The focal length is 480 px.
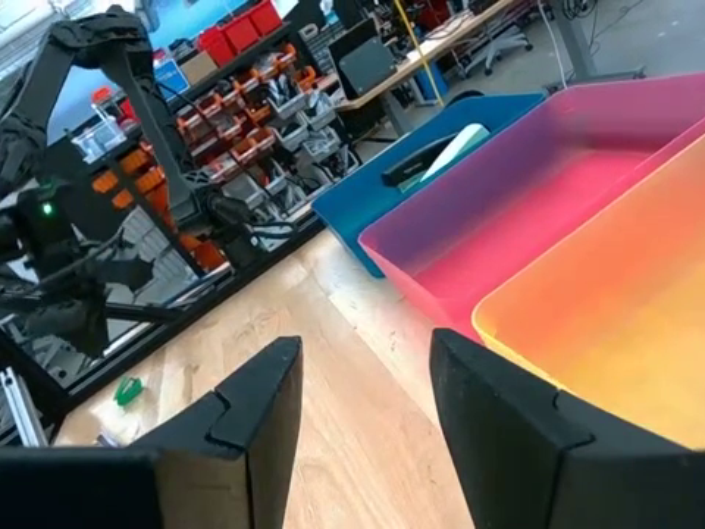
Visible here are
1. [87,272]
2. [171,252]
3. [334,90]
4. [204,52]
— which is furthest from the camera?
[171,252]

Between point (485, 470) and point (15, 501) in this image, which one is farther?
point (485, 470)

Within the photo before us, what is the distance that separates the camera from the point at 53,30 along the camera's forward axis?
22.11 inches

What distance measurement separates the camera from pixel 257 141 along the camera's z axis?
7.395ft

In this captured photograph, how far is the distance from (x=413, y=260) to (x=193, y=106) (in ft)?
6.68

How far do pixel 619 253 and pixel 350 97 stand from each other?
216.7cm

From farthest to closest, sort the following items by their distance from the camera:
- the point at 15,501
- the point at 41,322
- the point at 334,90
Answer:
the point at 334,90 → the point at 41,322 → the point at 15,501

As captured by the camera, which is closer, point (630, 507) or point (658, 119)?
point (630, 507)

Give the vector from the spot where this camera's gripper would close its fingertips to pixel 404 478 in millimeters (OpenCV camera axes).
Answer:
(28, 108, 174)

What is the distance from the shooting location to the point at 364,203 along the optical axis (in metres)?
0.65

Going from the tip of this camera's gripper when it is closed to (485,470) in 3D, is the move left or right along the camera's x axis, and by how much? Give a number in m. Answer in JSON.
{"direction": "right", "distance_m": 0.019}

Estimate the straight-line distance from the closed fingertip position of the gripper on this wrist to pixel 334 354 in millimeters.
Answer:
333

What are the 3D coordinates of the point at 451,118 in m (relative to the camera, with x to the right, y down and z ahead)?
(0.128, -0.190, 0.627)

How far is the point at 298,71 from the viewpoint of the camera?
223.3 cm

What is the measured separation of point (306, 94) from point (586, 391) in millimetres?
2159

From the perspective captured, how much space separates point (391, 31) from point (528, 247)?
243.8 cm

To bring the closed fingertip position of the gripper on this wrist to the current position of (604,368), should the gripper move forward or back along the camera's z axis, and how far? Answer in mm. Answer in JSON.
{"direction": "forward", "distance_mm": 163}

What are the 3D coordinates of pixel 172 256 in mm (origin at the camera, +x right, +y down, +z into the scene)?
(-1064, -47, 2726)

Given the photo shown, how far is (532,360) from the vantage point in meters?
0.29

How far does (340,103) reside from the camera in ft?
7.65

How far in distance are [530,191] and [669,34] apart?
3224 millimetres

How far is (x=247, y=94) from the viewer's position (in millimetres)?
2177

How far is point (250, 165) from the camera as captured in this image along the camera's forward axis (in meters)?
2.29

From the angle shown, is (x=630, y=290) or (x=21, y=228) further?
(x=21, y=228)

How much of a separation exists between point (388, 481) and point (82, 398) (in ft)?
1.93

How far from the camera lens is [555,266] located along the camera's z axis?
0.28 meters

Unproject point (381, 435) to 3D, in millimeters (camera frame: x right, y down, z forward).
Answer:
(19, 116, 323)
